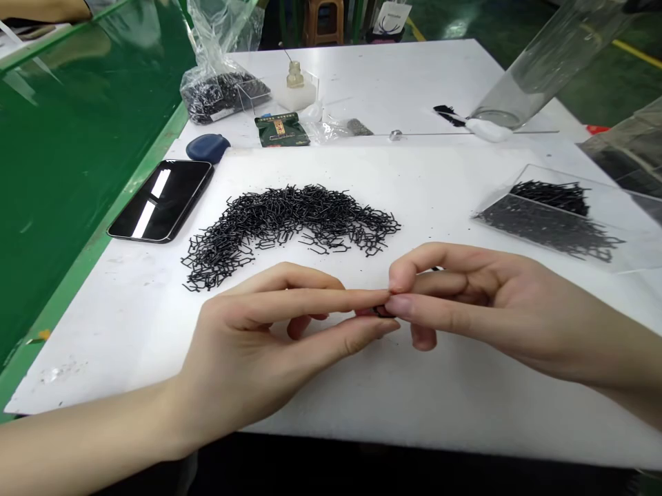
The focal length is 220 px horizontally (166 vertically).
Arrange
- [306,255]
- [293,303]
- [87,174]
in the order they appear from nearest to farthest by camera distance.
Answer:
[293,303] < [306,255] < [87,174]

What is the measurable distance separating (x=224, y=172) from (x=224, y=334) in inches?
10.35

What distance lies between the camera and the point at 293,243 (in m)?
0.214

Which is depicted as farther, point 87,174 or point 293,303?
point 87,174

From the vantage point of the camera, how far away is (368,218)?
0.773ft

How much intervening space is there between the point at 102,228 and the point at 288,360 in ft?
1.025

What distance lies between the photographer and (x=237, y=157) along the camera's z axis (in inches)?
11.17

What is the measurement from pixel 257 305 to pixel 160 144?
0.432 metres

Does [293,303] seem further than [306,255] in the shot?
No

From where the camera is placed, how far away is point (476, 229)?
244mm

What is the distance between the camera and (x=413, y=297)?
123 millimetres

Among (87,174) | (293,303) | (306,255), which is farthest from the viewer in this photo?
(87,174)

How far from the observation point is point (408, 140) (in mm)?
354

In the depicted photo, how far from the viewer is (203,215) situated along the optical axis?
0.224 metres

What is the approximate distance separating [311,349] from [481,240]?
0.214 m

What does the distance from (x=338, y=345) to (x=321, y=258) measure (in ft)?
0.369

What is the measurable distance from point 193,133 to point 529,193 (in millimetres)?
463

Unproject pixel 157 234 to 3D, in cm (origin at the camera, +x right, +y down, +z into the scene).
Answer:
(-19.5, -2.0, 21.8)

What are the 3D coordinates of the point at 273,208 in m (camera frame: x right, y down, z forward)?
(-0.061, -0.055, 0.225)

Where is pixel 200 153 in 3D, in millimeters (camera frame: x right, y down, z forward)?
(-183, -175, 283)

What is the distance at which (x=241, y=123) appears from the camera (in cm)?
36.0

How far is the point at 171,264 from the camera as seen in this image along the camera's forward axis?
209mm
